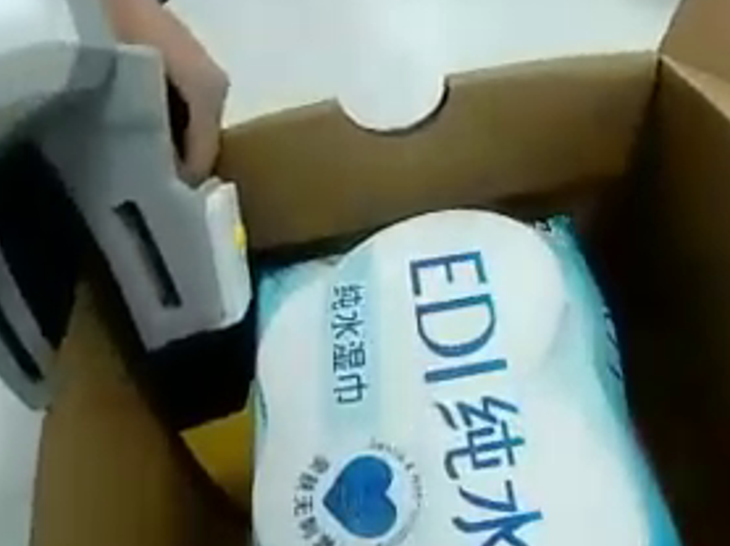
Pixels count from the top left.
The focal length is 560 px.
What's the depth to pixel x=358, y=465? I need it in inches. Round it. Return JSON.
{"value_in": 4}

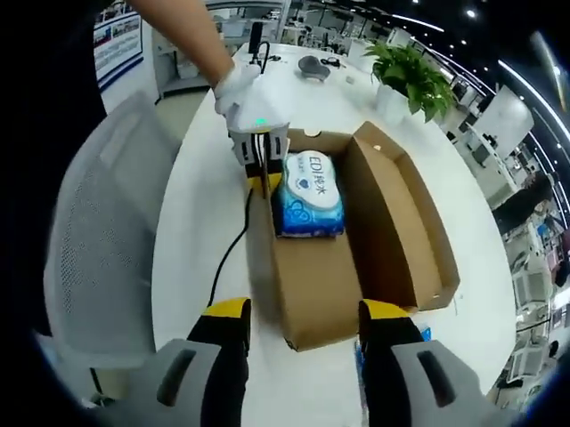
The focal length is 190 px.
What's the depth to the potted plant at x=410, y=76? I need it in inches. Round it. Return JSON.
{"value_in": 16}

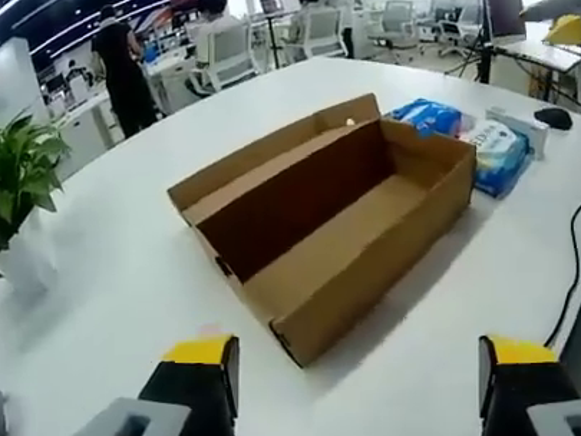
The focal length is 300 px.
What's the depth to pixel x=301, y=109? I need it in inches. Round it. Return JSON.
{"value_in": 28}

